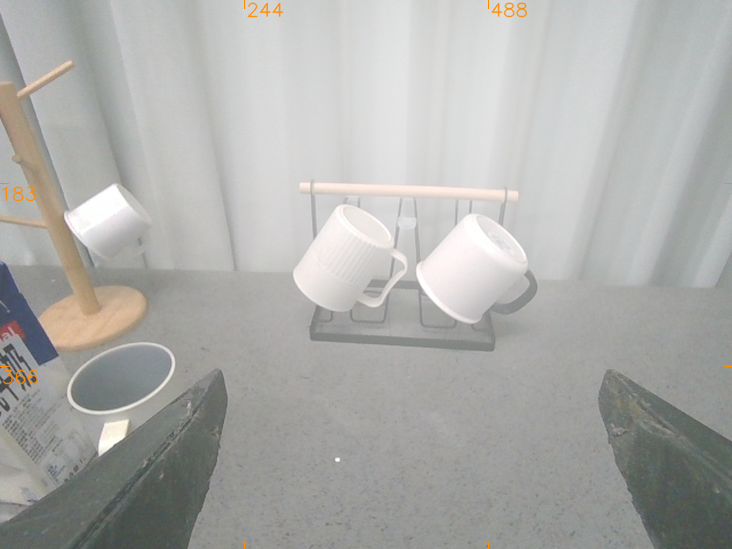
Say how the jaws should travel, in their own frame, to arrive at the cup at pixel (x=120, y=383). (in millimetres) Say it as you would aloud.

Left two hundred twenty-nine millimetres; down two hundred thirteen millimetres; forward two hundred twenty-seven millimetres

